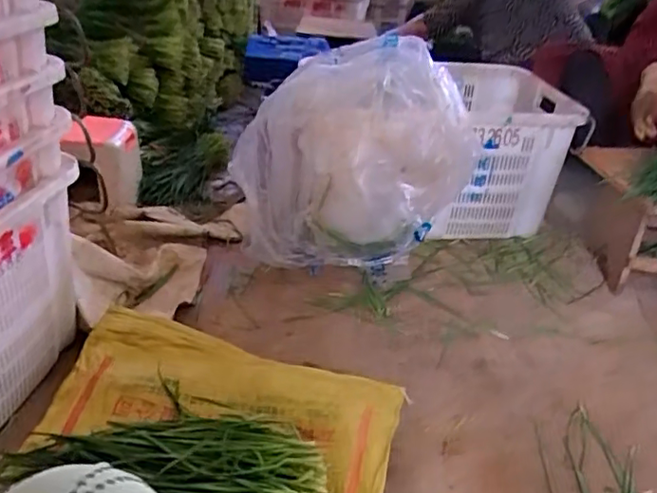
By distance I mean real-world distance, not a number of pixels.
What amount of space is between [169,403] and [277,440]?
0.274 meters

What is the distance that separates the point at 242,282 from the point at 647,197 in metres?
0.951

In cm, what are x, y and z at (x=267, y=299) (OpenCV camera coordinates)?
(-13.6, 11.7, 135.7)

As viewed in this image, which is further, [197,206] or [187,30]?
[187,30]

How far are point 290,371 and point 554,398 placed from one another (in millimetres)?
503

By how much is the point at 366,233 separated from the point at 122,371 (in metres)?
0.716

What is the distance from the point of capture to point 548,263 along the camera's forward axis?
5.544ft

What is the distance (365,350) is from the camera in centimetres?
120.9

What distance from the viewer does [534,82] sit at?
2122 millimetres

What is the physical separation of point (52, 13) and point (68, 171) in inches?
9.37

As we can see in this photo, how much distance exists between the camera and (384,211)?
1516mm

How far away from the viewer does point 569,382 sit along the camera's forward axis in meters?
1.199

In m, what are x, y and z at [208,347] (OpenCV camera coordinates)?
(-0.219, 0.185, 1.113)

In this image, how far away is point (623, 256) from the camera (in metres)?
1.576

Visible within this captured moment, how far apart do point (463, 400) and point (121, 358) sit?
0.616m

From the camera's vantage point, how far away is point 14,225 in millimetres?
871

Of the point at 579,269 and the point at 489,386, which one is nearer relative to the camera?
the point at 489,386

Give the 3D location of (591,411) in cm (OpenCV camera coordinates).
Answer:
(48.8, 30.8, 113.4)

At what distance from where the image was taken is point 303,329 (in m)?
1.274

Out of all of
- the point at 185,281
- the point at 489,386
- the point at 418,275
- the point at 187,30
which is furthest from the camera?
the point at 187,30

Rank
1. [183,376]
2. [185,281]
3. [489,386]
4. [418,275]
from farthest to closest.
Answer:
[418,275]
[185,281]
[489,386]
[183,376]

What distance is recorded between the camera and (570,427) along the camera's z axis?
108.6cm
